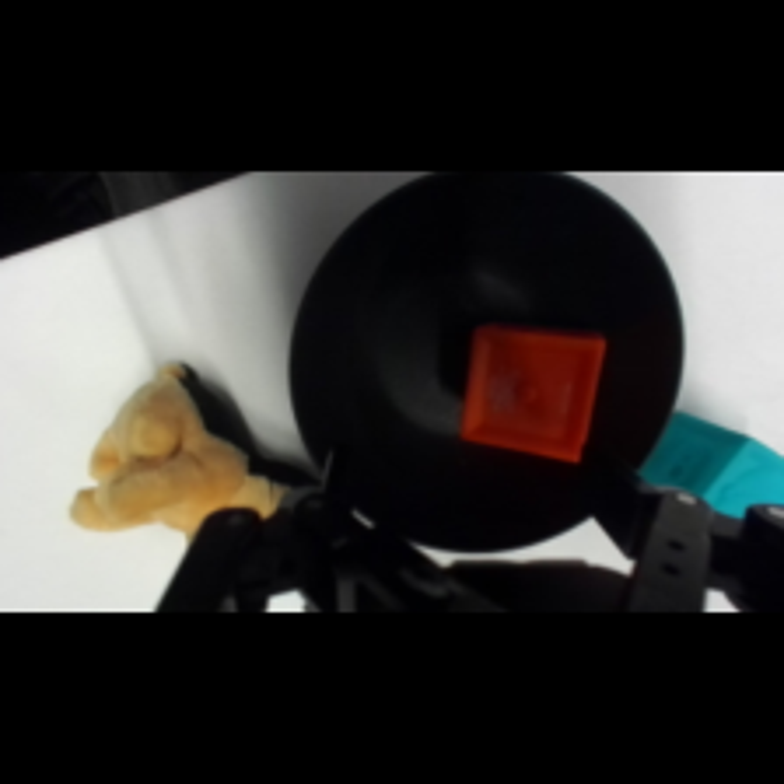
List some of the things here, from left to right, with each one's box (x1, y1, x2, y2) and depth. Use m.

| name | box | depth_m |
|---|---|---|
| tan teddy bear | [74, 364, 287, 539] | 0.190 |
| black bowl | [290, 175, 682, 553] | 0.237 |
| red square container | [462, 326, 606, 462] | 0.199 |
| teal plastic container | [640, 413, 784, 518] | 0.215 |

